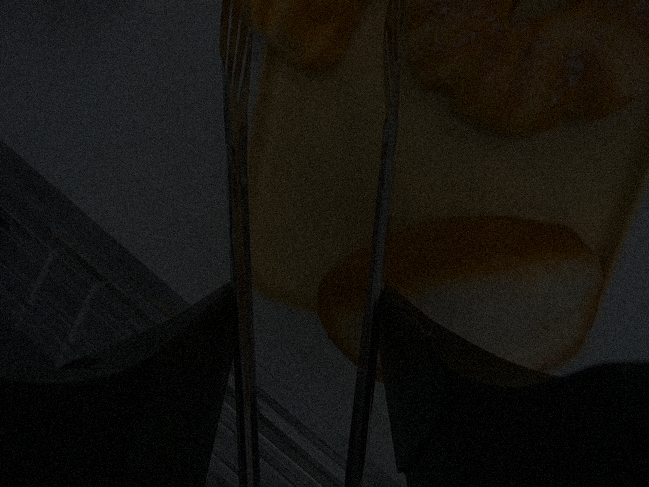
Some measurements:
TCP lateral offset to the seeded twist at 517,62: 0.095 m to the right
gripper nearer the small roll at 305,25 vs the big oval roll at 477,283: The big oval roll
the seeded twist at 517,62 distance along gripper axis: 0.101 m
